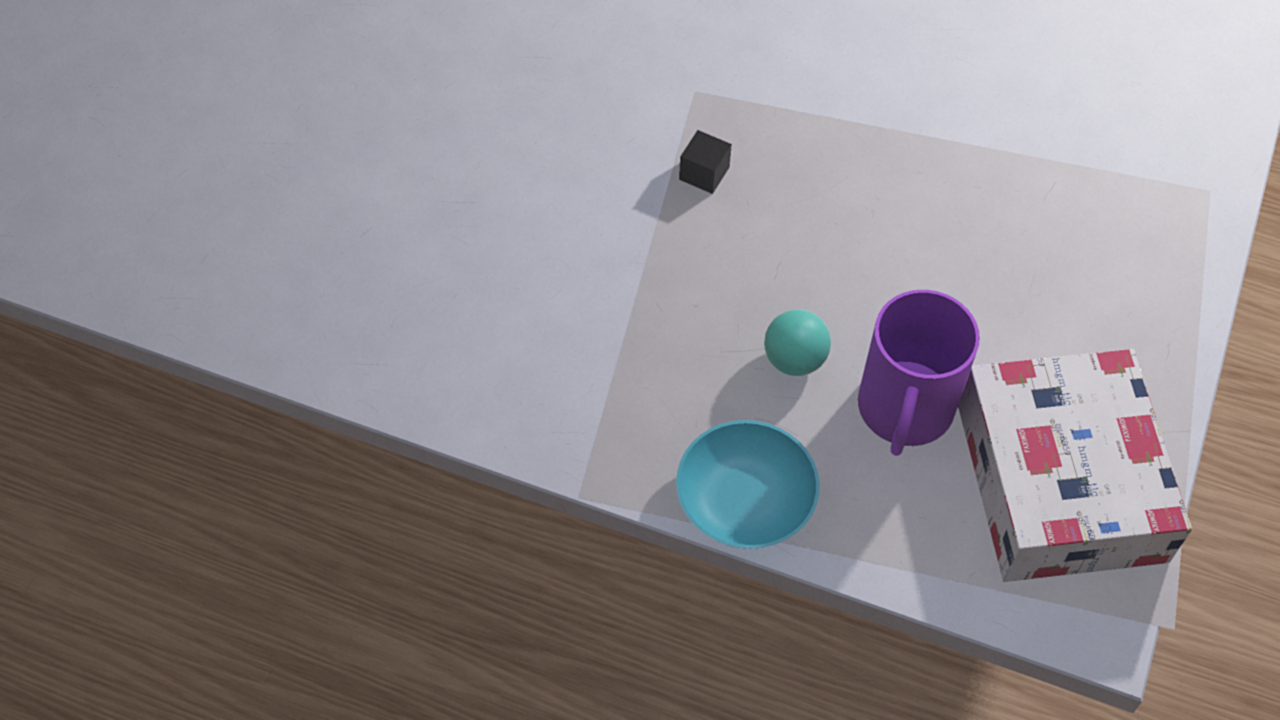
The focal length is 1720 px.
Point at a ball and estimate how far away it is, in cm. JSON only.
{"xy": [797, 342], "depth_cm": 143.1}
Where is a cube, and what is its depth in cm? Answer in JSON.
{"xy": [705, 161], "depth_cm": 155.0}
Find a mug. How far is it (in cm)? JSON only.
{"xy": [920, 347], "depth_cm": 145.7}
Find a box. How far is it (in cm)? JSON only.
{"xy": [1071, 465], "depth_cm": 136.1}
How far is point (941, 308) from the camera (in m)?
1.400
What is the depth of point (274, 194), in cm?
156.8
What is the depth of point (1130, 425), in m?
1.381
